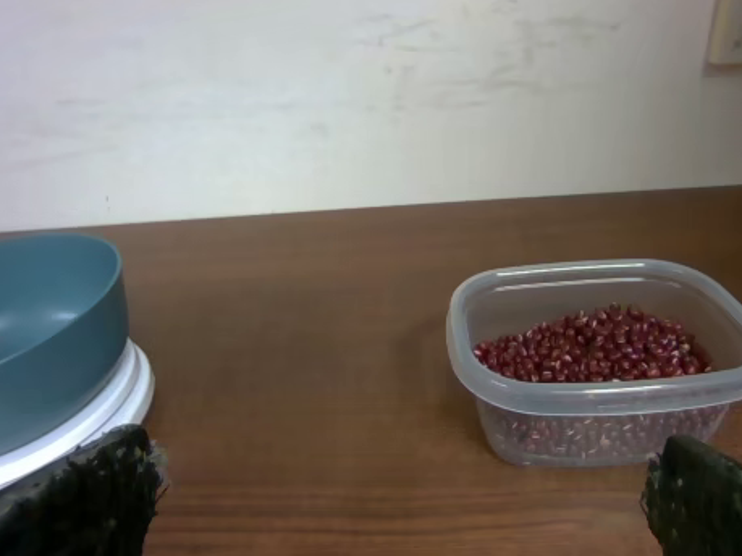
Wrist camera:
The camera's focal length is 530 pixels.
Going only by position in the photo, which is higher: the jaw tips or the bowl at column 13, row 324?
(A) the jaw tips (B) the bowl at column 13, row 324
(B)
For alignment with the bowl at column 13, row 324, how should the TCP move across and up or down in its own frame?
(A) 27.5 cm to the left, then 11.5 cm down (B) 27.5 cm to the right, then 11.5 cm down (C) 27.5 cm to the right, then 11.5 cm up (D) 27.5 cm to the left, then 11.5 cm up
(A)
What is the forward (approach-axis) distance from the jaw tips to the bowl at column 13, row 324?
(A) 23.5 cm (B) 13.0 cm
(A)
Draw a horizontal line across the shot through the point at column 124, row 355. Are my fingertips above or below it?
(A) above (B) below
(B)
